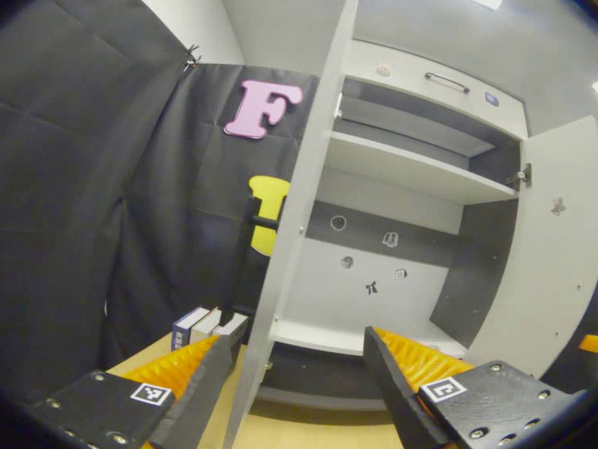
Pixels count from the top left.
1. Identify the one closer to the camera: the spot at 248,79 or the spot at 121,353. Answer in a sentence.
Comparing the spot at 248,79 with the spot at 121,353, the nearer to the camera is the spot at 248,79.
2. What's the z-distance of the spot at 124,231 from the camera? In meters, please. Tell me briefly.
The spot at 124,231 is at a depth of 0.493 m.
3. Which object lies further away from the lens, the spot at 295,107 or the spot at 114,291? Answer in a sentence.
Comparing how far the spot at 295,107 and the spot at 114,291 are from the camera, the farther is the spot at 114,291.
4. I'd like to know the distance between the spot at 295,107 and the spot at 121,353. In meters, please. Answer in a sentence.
The distance of the spot at 295,107 from the spot at 121,353 is about 0.867 m.
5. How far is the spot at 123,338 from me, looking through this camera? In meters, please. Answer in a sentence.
From where the picture was taken, the spot at 123,338 is about 0.524 m away.
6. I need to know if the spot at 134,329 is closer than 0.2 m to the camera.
No.
